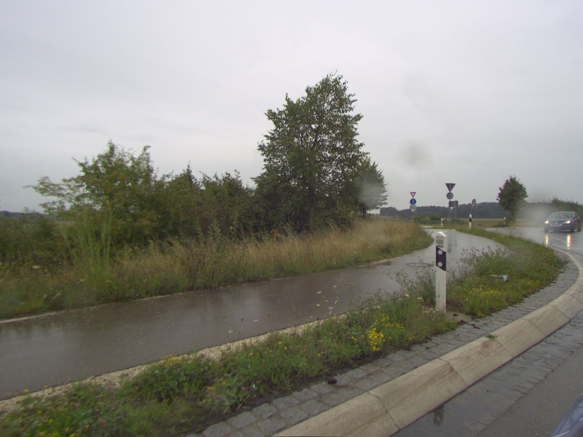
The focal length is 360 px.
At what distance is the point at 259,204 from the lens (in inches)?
561

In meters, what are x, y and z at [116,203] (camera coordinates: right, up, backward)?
(-4.38, 0.37, -9.25)

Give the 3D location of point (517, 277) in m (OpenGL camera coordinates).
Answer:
(4.21, -1.05, -6.59)

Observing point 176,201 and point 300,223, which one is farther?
point 300,223

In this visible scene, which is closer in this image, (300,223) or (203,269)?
(203,269)

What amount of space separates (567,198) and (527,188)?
712 cm

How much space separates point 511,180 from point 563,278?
43641 millimetres

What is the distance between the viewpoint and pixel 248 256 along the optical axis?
7.33m

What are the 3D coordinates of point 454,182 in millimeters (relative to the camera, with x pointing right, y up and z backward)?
(14179, 3002, -30887)

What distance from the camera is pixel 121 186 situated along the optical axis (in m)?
10.3

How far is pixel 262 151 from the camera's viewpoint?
14.5 metres

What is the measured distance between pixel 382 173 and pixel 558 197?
91.1 ft

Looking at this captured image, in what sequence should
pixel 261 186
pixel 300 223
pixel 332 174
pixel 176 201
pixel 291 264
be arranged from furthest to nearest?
pixel 300 223 → pixel 332 174 → pixel 261 186 → pixel 176 201 → pixel 291 264

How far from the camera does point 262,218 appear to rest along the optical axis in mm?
13004

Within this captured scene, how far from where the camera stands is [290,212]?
695 inches

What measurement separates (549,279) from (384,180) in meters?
28.0

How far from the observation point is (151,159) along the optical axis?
11.9 meters

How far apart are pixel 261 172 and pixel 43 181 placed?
7.34 m

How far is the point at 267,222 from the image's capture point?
1468cm

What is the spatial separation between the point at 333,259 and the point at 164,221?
559 cm

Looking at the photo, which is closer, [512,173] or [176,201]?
[176,201]

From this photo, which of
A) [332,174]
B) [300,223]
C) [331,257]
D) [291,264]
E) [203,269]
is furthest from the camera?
[300,223]

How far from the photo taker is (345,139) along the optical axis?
43.3 feet
